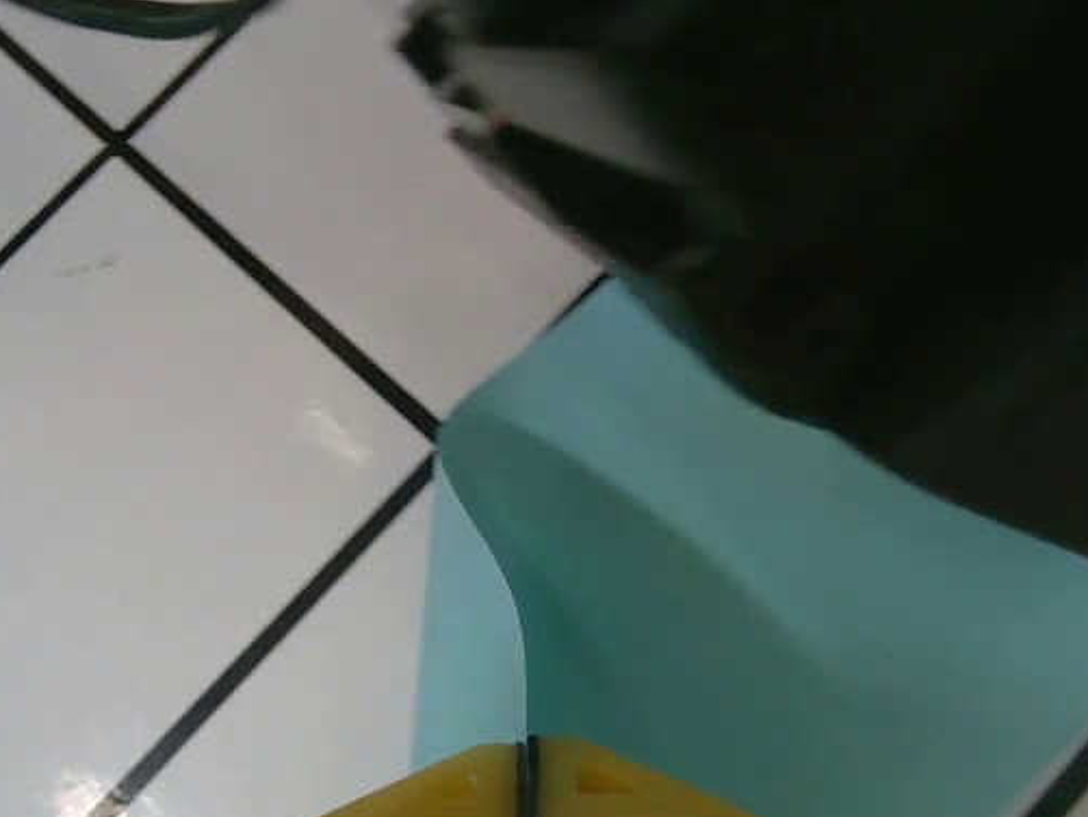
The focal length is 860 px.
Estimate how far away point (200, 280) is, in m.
0.162
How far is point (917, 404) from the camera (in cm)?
6.0
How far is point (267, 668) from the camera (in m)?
0.140
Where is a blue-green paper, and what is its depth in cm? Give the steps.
Position in the image: (677, 581)
Opposite edges: (437, 479), (1011, 798)
Apparent span = sqrt((1011 - 437)**2 + (798 - 479)**2) = 657 px
Actual span ~ 9.5 cm
Distance = focal length * actual span / apparent span = 860 * 9.5 / 657 = 12.4 cm
